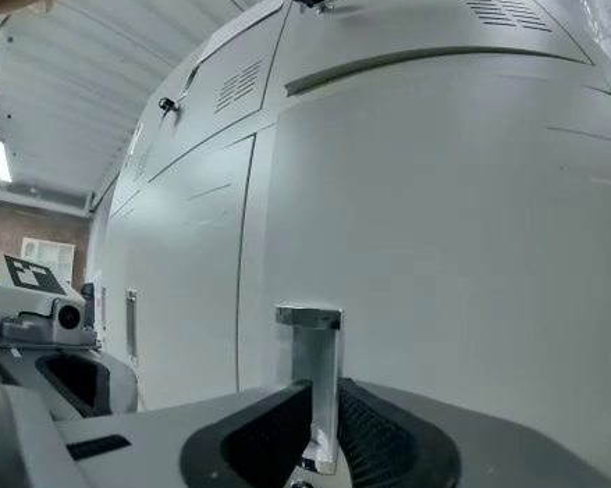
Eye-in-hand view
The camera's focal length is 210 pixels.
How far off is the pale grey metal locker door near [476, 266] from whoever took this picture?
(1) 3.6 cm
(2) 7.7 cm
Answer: 2
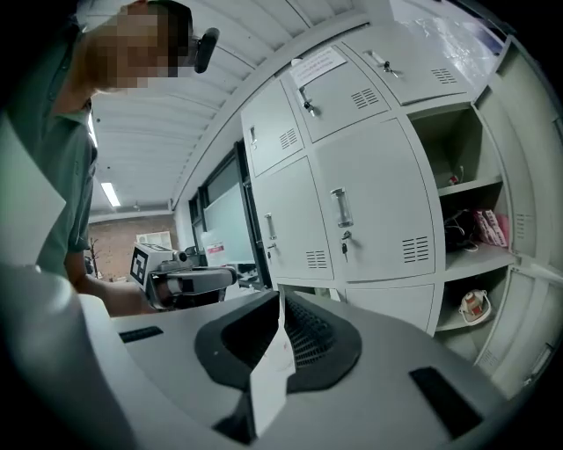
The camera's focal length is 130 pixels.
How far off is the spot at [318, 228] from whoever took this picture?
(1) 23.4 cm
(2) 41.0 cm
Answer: 2
